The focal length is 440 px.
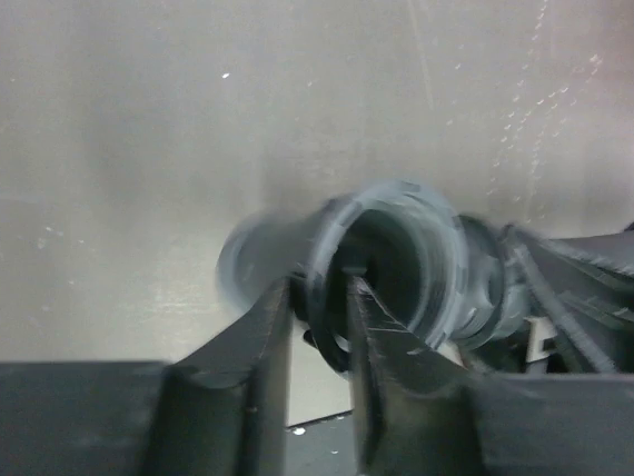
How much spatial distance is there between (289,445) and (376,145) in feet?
0.986

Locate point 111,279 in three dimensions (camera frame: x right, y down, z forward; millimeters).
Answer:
(-143, 29, 301)

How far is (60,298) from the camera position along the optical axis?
11.49 inches

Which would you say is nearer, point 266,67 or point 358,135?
point 266,67

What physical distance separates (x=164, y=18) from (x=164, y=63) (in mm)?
29

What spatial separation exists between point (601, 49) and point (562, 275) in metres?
0.354

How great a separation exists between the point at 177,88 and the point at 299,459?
12.52 inches

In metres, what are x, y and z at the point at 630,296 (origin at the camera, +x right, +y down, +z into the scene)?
(0.149, 0.028, 0.205)

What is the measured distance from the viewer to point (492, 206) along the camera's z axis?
0.413 metres

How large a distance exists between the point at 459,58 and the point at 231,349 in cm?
36.6

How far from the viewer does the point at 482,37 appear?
37.8cm

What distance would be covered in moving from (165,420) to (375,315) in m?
0.080

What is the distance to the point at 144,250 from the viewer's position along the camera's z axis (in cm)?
30.6

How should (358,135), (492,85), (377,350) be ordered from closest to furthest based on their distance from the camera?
(377,350) → (358,135) → (492,85)

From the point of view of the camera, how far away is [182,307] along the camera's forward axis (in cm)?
32.3

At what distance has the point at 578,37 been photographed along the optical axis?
0.417 metres

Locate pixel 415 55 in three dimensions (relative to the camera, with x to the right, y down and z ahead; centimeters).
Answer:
(8.2, -15.2, 35.7)

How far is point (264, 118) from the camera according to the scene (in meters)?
0.321

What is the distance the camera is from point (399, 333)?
96 mm

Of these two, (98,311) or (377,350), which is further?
(98,311)

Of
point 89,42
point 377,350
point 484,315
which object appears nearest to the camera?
point 377,350

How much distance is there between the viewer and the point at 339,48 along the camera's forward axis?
333mm

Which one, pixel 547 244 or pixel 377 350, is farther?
pixel 547 244
